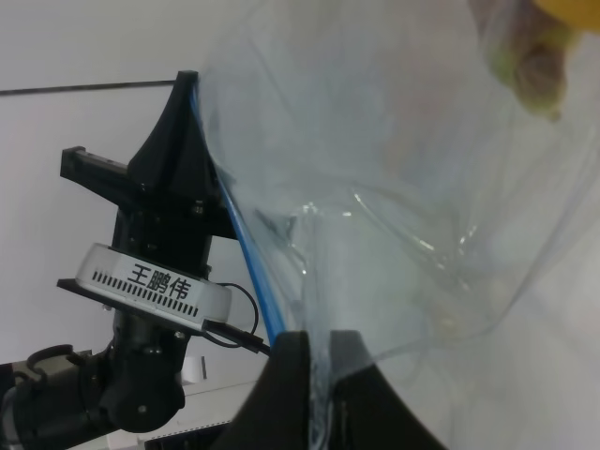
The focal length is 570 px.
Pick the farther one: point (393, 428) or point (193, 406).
point (193, 406)
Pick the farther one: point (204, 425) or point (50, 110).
point (204, 425)
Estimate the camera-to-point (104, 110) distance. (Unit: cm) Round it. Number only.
53
